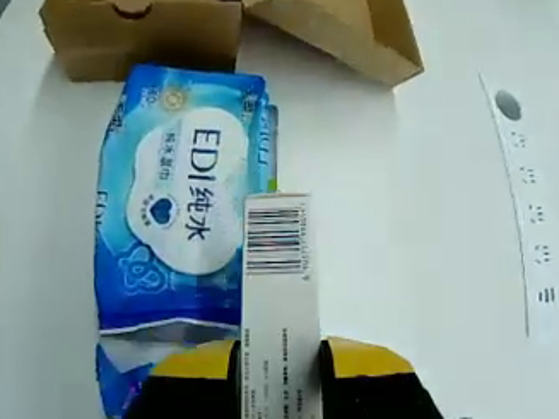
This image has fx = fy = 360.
gripper opening for the barcode = 0.9 inches
the barcode or the blue wipes pack in front = the barcode
